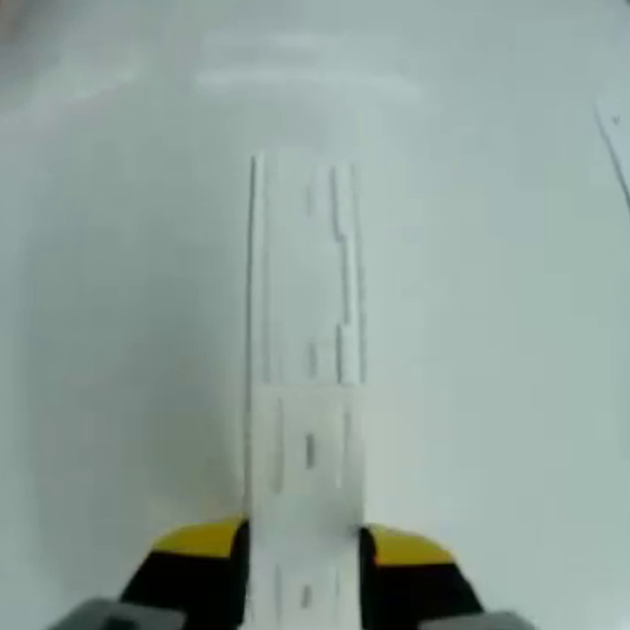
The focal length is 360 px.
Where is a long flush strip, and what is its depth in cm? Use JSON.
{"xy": [307, 315], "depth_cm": 12.3}
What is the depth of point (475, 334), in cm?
12.7
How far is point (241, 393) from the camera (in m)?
0.12
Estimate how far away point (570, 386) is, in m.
0.13
